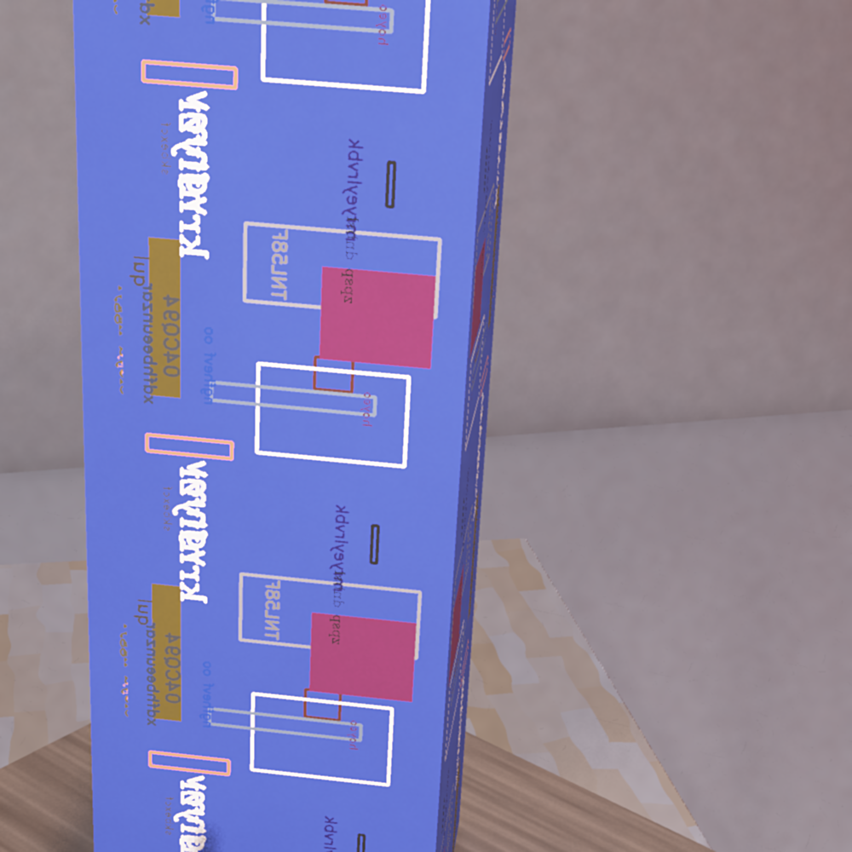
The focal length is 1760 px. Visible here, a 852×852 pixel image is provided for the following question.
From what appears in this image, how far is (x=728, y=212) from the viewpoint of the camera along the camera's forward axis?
11.296 feet

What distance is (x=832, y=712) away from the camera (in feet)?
8.45

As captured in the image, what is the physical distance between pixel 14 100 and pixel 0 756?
1.92 meters

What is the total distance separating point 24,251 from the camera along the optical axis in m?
3.05

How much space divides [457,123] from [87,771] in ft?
0.73

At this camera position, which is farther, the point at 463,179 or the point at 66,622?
the point at 66,622

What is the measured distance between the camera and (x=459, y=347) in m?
0.31

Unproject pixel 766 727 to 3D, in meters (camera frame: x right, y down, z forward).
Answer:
(0.488, 0.432, 2.528)

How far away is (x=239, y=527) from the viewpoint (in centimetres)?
32.9

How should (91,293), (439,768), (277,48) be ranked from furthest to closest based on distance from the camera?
(439,768) > (91,293) > (277,48)

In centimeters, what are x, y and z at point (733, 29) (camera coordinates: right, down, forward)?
(57.6, -74.2, 329.7)

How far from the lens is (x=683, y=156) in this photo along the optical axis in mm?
3367

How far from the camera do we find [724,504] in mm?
3232

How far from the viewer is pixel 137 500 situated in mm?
330

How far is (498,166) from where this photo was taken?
1.149 ft

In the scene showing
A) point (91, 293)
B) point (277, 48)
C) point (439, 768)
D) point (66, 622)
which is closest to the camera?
point (277, 48)

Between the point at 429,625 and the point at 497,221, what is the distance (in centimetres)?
8.6

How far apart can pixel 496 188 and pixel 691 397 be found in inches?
128.90

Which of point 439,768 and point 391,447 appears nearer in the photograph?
point 391,447

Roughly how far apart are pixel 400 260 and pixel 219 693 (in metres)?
0.10

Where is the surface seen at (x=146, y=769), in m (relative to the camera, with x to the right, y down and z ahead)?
(-0.056, 0.069, 0.352)

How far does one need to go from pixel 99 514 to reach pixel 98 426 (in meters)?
0.02
